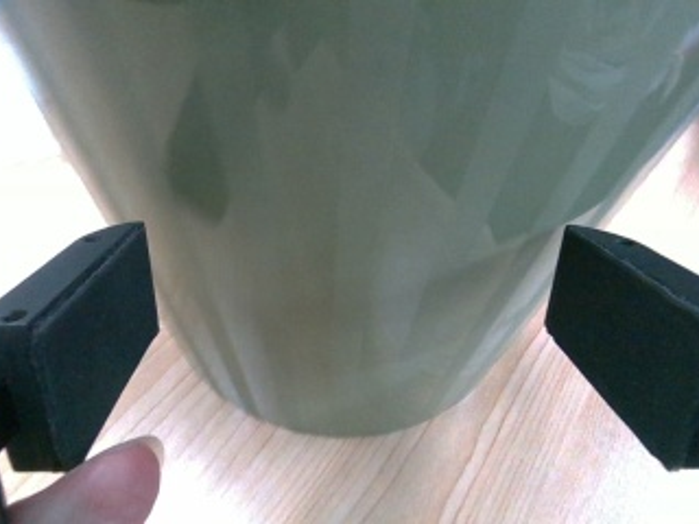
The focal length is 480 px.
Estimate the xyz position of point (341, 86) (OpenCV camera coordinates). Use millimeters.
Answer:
(-1, -27, 73)

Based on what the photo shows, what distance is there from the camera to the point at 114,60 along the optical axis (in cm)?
7.7

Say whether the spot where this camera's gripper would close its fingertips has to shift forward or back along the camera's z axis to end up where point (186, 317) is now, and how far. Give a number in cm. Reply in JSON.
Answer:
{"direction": "forward", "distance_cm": 2.7}

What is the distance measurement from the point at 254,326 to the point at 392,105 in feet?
0.246

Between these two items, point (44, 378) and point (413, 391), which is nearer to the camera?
point (44, 378)

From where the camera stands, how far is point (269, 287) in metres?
0.113

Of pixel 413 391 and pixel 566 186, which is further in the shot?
pixel 413 391

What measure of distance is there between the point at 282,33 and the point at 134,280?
52 millimetres

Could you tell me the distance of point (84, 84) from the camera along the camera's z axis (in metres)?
0.085

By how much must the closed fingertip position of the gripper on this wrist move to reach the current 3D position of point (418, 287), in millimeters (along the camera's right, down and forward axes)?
(17, 11, 6)

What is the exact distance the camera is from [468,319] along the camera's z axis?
0.439ft

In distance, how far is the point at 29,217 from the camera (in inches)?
10.02

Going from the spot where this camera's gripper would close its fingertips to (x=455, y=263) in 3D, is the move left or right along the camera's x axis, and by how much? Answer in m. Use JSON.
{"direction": "right", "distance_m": 0.025}

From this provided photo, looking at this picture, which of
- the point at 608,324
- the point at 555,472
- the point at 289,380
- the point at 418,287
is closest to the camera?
the point at 608,324

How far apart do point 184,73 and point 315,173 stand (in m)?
0.027

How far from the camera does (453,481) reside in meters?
0.175

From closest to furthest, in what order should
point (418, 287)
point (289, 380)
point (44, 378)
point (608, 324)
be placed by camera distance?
point (44, 378) < point (608, 324) < point (418, 287) < point (289, 380)

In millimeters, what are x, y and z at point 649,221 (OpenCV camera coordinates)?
(167, -23, 272)

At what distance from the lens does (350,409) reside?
0.532 feet

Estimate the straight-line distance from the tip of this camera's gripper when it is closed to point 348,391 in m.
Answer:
0.064

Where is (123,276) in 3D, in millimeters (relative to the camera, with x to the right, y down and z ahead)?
(-41, 3, 85)

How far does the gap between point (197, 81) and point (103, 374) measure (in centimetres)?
5.2

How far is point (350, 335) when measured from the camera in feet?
0.414

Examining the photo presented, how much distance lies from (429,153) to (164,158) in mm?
50

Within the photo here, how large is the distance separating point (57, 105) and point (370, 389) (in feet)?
0.376

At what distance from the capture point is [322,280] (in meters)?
0.109
